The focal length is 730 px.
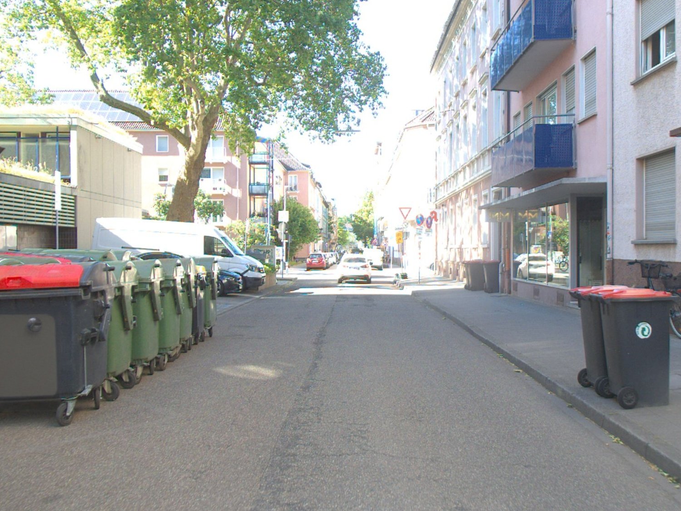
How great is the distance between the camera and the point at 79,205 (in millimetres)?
33567

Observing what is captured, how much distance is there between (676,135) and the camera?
10305 millimetres

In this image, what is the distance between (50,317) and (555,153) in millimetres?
12566

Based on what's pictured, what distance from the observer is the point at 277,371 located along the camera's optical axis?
9770 mm

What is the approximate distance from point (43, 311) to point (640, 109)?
10.5 meters

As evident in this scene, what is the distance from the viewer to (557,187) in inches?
597

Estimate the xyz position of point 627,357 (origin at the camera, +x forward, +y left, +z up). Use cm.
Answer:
(681, -272, -93)

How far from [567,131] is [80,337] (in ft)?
41.7

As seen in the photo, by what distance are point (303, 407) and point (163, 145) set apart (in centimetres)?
6418

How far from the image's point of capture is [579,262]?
17068mm

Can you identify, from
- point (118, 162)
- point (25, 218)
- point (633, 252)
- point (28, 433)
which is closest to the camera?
point (28, 433)

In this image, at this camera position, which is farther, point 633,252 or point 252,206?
point 252,206

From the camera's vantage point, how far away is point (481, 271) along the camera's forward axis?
88.2 ft

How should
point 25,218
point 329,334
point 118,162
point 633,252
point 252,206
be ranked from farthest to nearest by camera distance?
point 252,206, point 118,162, point 25,218, point 329,334, point 633,252

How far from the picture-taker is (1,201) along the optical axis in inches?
1041

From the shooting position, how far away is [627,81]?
13.4m

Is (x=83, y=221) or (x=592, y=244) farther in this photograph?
(x=83, y=221)

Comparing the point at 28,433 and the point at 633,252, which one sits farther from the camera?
the point at 633,252

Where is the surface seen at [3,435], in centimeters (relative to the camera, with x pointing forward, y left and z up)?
(671, 301, -153)

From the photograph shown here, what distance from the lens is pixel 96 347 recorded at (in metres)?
7.19

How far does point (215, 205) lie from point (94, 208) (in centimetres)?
2418

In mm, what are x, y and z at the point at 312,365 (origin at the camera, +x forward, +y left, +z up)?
(10288, 392, -1466)

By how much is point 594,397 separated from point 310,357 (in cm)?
479
